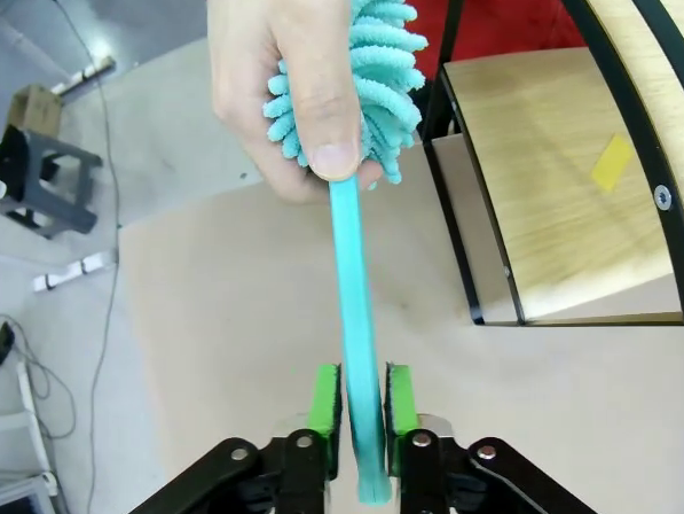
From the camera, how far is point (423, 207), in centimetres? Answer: Around 43.6 centimetres.
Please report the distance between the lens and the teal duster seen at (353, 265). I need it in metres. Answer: About 0.140 metres.
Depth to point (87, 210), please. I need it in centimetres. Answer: Close to 142.2 centimetres.
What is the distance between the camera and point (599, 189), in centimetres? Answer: About 26.0 centimetres.
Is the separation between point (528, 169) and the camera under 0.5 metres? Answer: yes
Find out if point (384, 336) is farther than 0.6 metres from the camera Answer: no
